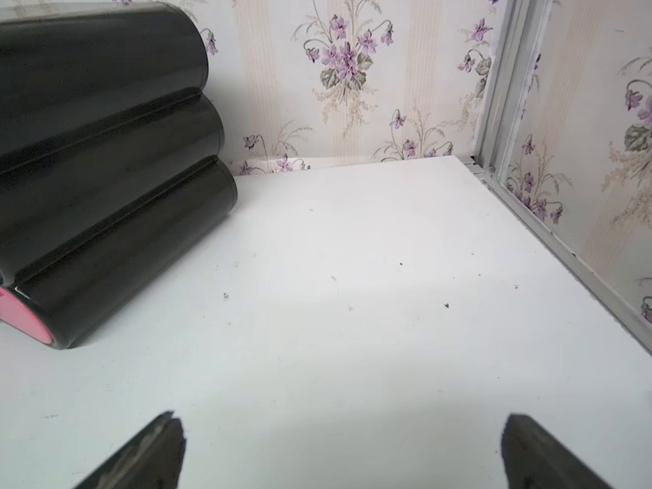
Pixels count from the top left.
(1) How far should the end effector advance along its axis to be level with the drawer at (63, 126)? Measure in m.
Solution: 0.144 m
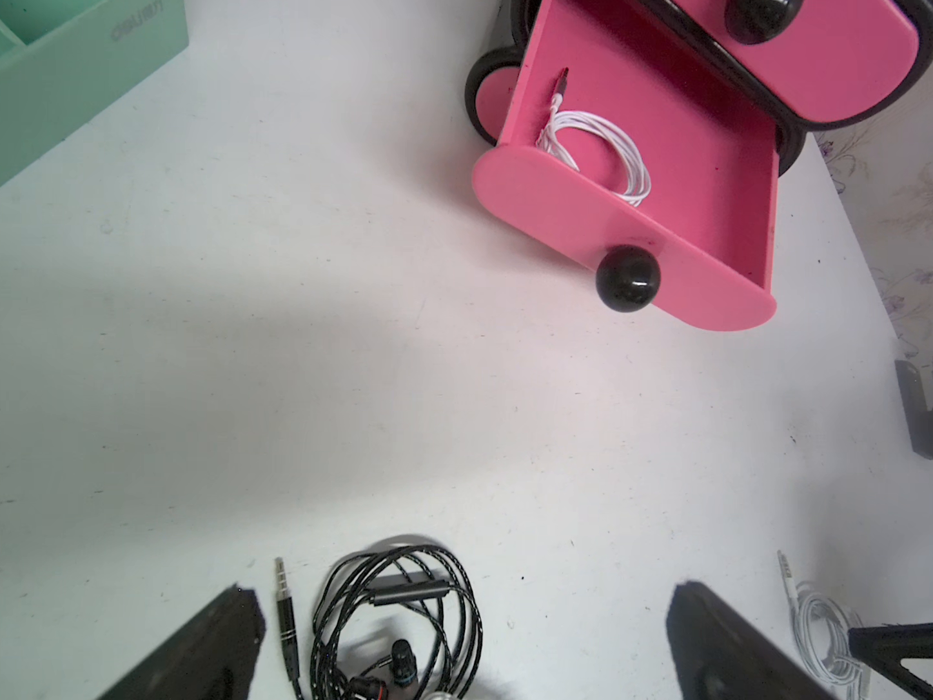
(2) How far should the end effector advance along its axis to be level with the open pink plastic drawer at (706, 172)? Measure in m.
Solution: 0.240 m
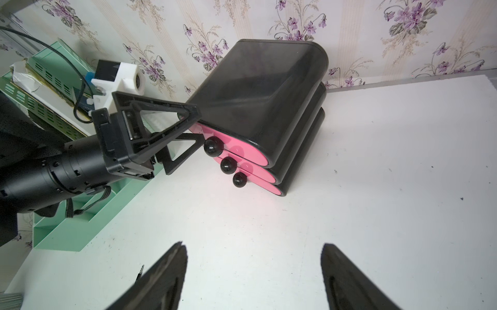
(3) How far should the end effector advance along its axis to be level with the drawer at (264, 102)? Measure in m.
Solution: 0.180 m
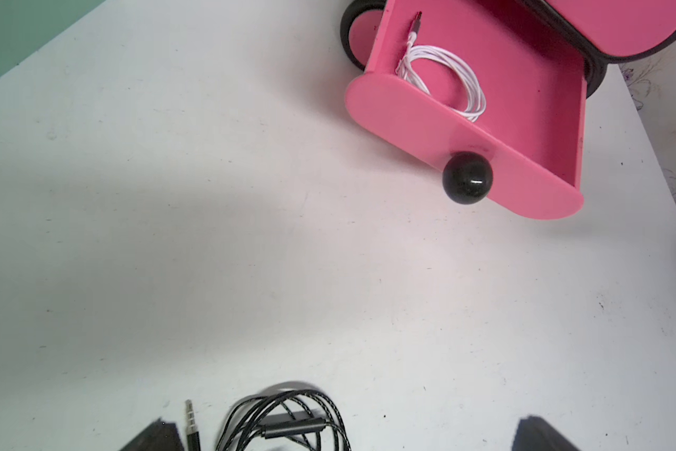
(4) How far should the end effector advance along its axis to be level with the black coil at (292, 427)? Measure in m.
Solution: 0.073 m
